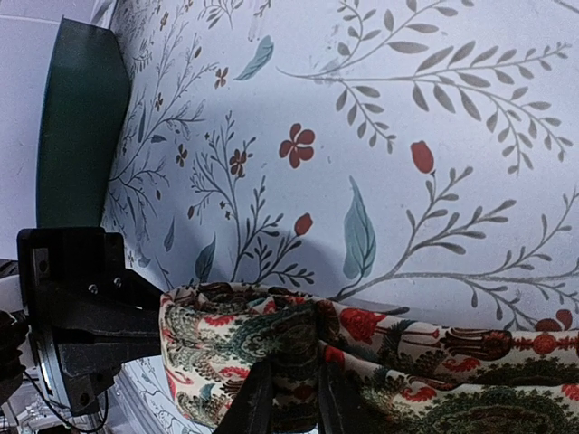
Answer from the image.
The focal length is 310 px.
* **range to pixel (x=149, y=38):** 0.226 m
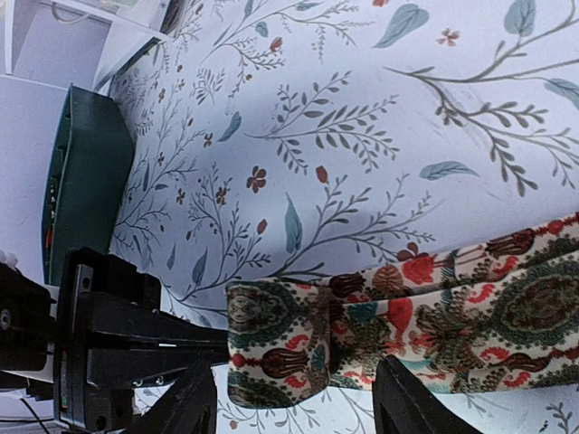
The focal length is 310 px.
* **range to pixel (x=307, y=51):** 0.167 m
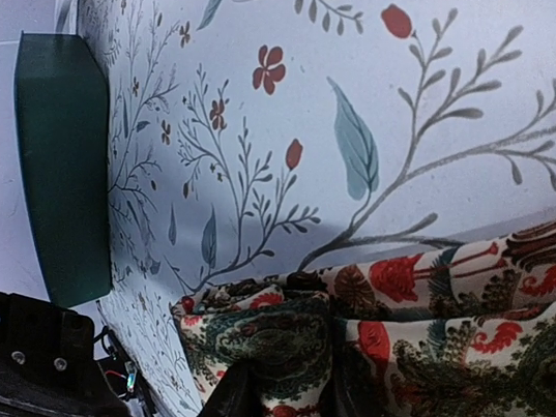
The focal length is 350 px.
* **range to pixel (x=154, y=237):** 0.225 m
